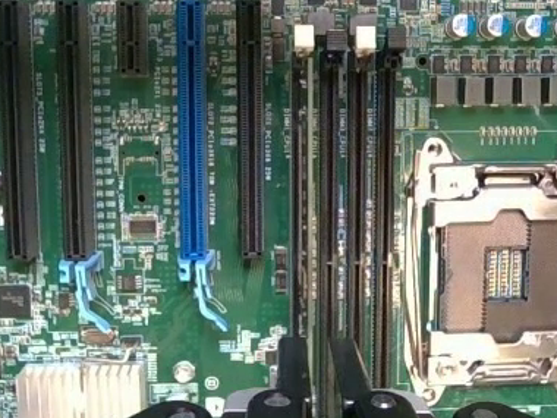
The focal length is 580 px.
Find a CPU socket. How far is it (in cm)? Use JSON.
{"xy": [503, 248], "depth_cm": 21.7}
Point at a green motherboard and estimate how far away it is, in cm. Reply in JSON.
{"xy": [506, 101], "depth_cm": 20.8}
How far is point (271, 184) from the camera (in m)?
0.21
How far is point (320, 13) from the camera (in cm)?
20.6
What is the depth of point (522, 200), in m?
0.21
